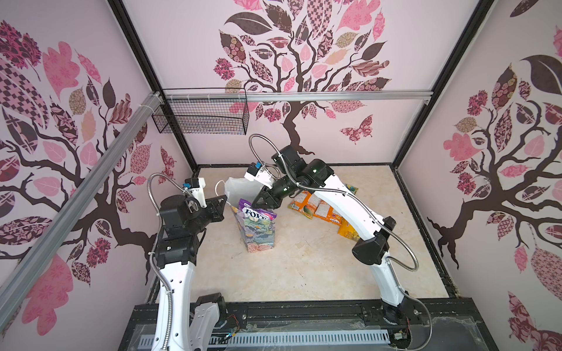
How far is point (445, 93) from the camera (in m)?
0.908
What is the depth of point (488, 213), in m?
0.715
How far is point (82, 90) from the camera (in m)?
0.584
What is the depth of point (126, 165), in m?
0.738
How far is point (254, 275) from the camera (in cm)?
85.1
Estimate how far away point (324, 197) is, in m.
0.548
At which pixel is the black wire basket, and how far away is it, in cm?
(230, 116), 81.6 cm
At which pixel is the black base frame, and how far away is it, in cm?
(461, 325), 73.6 cm
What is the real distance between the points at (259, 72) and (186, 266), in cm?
77.2
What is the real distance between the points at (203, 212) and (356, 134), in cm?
89.9
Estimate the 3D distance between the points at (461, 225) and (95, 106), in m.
1.325
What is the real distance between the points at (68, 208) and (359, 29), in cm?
104.2
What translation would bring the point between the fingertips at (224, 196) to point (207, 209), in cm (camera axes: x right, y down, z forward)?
-2.1, 3.2, -10.1
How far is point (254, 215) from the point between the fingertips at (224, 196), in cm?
11.9
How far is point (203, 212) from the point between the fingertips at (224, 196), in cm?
12.5
